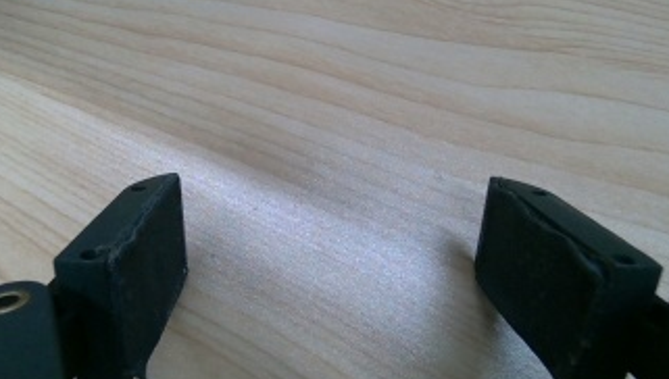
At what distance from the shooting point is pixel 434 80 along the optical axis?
0.135 meters

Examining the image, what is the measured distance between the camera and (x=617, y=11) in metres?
0.155

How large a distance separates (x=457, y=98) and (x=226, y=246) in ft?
0.253

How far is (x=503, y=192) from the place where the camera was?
3.38 inches

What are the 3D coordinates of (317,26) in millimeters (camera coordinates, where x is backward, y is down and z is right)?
(-142, -51, -5)

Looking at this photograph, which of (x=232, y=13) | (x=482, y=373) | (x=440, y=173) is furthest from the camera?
(x=232, y=13)

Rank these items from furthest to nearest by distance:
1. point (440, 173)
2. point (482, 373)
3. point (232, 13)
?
point (232, 13), point (440, 173), point (482, 373)

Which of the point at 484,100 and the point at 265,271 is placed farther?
the point at 484,100

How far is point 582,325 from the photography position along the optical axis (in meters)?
0.065

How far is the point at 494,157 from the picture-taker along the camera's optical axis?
0.406 ft

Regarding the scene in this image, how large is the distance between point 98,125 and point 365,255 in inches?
3.13

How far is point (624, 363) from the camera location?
0.216 feet

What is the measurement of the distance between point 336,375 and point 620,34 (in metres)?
0.137

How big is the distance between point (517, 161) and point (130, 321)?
0.333 feet

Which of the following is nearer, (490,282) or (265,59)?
(490,282)

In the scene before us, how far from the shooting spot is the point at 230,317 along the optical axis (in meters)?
0.098

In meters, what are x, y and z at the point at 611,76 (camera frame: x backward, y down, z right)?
(-0.141, -0.034, 0.082)

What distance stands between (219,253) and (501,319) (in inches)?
2.56

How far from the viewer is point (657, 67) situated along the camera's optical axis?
0.473 feet

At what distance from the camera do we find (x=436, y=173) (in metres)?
0.120

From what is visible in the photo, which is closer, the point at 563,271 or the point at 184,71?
the point at 563,271

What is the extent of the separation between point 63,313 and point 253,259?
0.048m

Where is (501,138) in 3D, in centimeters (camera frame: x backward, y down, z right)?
(-12.7, -1.4, 4.5)
